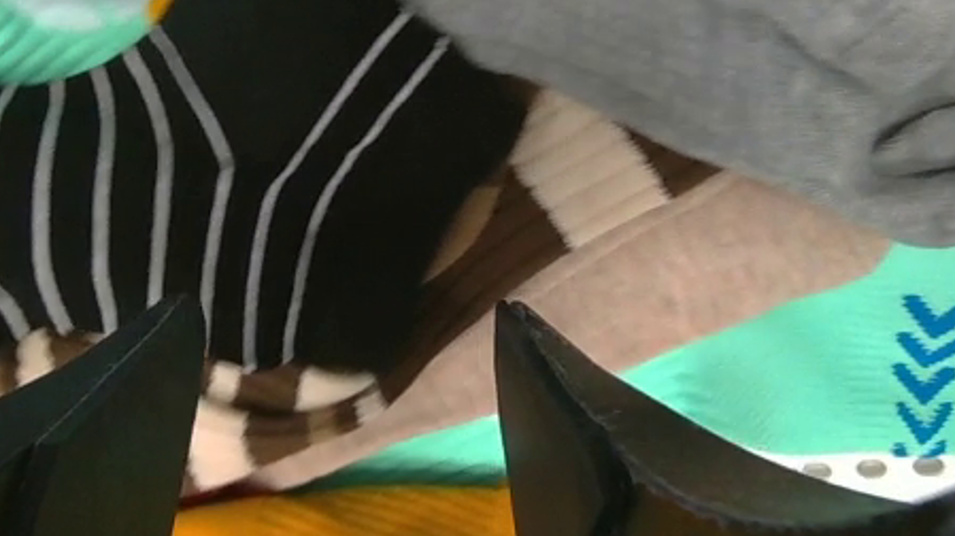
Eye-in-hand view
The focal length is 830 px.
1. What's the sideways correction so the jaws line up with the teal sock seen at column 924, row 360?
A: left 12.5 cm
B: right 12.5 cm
B
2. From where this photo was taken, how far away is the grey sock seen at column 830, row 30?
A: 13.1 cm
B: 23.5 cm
A
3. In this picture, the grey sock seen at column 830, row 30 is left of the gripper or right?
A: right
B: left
A
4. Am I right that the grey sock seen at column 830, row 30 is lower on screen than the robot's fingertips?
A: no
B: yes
A
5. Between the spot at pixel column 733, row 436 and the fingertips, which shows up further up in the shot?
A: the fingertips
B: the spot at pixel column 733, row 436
A
